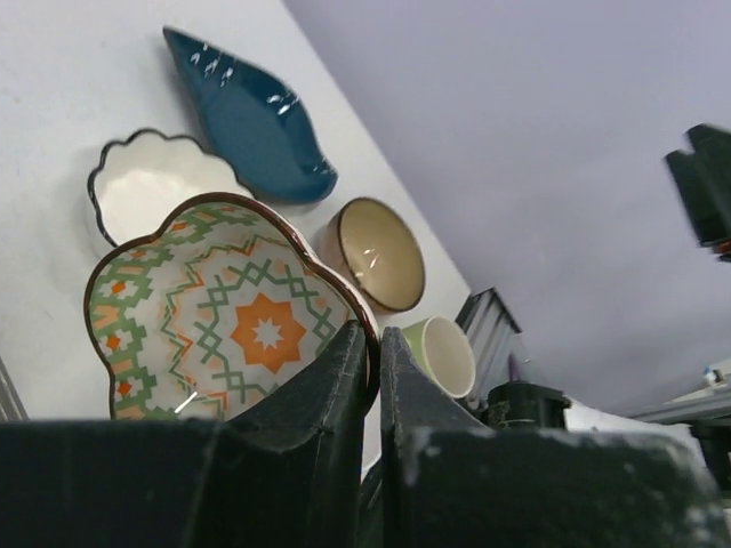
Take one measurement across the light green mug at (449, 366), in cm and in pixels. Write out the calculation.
Actual span ≈ 8.2 cm
Opposite edges: (428, 319), (462, 396)
Apparent span = √((462 − 428)² + (396 − 319)²) = 84 px
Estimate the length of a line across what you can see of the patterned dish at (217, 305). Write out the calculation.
Actual span ≈ 8.4 cm
Opposite edges: (90, 336), (339, 277)
Apparent span = √((339 − 90)² + (336 − 277)²) = 256 px
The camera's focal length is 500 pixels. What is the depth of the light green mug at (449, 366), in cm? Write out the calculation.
Distance from the camera = focal length × actual span ÷ apparent span = 500 × 8.2 ÷ 84 = 48.8 cm
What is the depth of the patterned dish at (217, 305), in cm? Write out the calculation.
Distance from the camera = focal length × actual span ÷ apparent span = 500 × 8.4 ÷ 256 = 16.4 cm
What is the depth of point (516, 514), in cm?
3.0
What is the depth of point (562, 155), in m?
0.68
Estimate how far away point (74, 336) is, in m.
0.33
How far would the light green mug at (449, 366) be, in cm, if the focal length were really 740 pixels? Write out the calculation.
Distance from the camera = focal length × actual span ÷ apparent span = 740 × 8.2 ÷ 84 = 72.2 cm
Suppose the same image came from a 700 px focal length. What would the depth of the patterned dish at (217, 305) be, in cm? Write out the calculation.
Distance from the camera = focal length × actual span ÷ apparent span = 700 × 8.4 ÷ 256 = 23.0 cm
